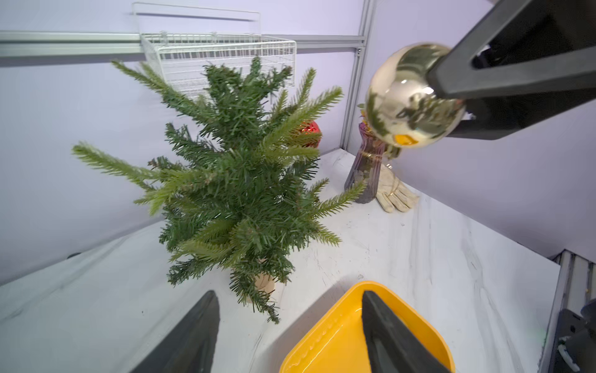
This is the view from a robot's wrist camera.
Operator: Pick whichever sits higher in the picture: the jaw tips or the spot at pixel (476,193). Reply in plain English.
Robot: In the picture, the spot at pixel (476,193) appears higher than the jaw tips.
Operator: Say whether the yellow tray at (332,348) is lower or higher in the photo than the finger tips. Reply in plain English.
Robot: In the photo, the yellow tray at (332,348) appears lower than the finger tips.
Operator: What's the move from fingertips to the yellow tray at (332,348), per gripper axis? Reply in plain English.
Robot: Estimate: 6.6 cm to the right, 30.8 cm down and 13.6 cm forward.
